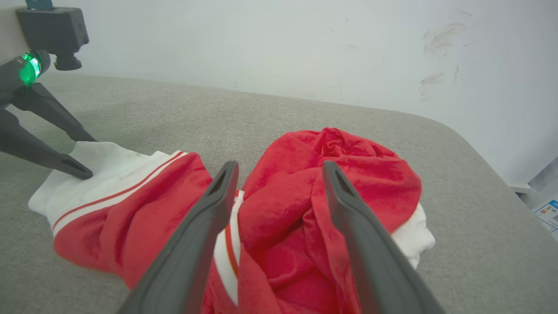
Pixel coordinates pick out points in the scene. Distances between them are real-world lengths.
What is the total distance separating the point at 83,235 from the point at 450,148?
0.440m

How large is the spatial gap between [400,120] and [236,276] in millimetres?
375

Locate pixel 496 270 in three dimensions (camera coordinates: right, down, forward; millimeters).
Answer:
(195, 103, 178)

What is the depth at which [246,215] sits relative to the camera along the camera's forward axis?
0.147 meters

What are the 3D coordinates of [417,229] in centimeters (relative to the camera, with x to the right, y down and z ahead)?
(10.9, 5.9, 16.5)

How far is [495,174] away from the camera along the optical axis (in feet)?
0.965

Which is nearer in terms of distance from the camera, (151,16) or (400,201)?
(400,201)

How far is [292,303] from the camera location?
0.446 feet

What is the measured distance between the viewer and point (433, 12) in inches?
16.75

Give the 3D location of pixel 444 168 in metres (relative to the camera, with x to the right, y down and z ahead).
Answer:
(0.219, 0.018, 0.277)

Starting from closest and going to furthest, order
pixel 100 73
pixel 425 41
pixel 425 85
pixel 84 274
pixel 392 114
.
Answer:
pixel 84 274, pixel 392 114, pixel 425 41, pixel 425 85, pixel 100 73

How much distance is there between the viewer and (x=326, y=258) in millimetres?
138

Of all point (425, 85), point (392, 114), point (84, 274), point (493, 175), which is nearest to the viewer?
point (84, 274)

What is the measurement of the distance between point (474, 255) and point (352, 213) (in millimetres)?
201

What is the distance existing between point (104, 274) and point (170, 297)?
140mm

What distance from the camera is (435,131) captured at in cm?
36.1

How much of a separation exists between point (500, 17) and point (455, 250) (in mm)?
536

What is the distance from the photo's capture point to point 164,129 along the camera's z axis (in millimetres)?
267

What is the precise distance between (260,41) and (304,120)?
0.921ft

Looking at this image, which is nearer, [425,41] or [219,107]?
[219,107]

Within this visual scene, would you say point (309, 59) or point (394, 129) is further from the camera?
point (309, 59)

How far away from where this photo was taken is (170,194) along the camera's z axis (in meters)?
0.164

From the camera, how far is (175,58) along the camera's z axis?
0.531 m
